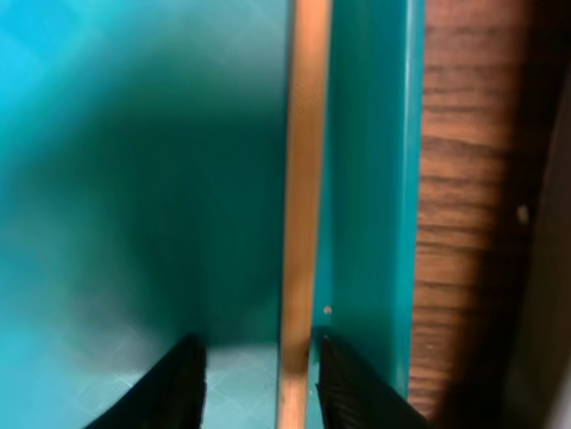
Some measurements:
Using depth, how far is the surface at <344, 32> from the surface at <79, 187>?
=> 7 cm
How far away from the viewer does the surface at <344, 32> sit?
=> 8 cm
How far off is the surface at <463, 316> from whoever took this picture?
=> 11 cm
Has the surface at <79, 187> got more than 20 cm of space between it and the camera?
=> no
